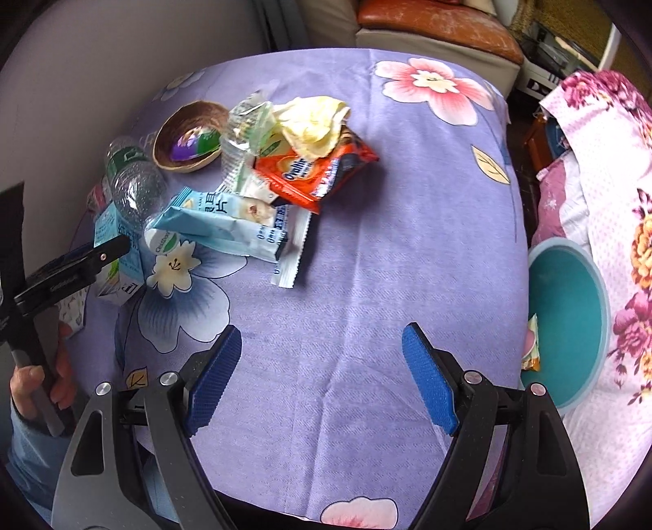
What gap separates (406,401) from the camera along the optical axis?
6.17 inches

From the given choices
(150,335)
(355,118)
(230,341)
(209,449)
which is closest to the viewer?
(230,341)

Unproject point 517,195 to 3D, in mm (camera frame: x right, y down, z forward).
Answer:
(197, -69, 189)

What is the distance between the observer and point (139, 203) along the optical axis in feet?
0.600

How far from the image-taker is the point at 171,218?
6.49 inches

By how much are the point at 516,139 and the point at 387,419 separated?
118.9 cm

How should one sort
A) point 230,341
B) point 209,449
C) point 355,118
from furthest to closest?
1. point 355,118
2. point 209,449
3. point 230,341

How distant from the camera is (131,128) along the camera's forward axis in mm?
314

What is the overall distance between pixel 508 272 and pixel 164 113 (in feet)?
1.680

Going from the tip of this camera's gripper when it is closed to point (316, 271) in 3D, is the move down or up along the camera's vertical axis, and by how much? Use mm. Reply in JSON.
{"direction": "up", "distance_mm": 30}

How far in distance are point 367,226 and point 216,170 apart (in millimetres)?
170

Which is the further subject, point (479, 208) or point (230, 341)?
point (479, 208)

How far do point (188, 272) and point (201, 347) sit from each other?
70 mm

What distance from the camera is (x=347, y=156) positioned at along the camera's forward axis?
0.162m

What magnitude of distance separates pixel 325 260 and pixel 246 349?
9.5cm

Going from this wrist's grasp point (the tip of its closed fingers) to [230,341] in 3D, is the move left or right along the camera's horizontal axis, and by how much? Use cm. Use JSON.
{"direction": "left", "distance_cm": 4.0}

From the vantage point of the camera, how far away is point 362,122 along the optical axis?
22.8 centimetres

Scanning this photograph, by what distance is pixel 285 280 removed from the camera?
0.178 meters

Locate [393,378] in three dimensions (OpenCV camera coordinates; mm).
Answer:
(52, 84, 163)

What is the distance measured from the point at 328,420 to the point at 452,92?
0.367 meters

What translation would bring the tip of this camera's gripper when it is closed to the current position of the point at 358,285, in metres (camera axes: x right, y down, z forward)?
(0.026, -0.020, 0.057)

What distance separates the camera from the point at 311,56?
286 mm

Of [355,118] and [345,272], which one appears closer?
[345,272]

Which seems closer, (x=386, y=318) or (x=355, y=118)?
(x=386, y=318)

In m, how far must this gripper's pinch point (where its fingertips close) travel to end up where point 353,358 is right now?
0.058

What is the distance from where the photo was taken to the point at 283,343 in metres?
0.182

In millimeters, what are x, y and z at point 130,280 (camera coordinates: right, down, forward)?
(-182, 16, 185)
